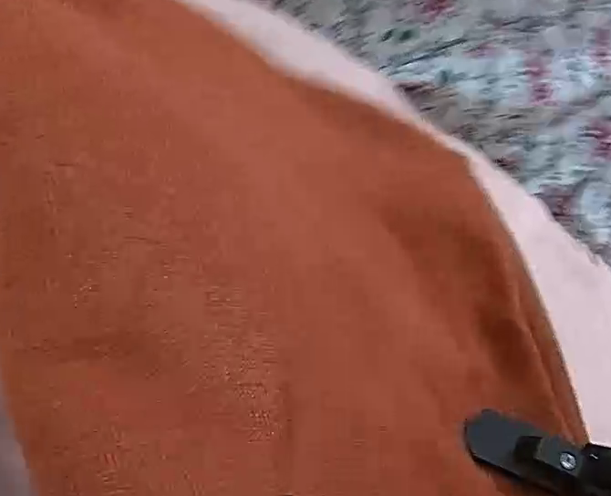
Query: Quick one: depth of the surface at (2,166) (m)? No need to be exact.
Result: That's 0.11 m.
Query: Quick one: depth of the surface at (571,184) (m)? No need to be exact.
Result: That's 0.51 m.
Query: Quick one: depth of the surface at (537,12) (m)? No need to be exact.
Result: That's 0.37 m.
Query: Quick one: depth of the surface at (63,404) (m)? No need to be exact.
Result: That's 0.09 m.
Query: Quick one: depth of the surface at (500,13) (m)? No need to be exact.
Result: That's 0.36 m.
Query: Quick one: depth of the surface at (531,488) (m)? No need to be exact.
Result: That's 0.19 m.
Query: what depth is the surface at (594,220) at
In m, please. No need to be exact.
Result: Looks like 0.57 m.
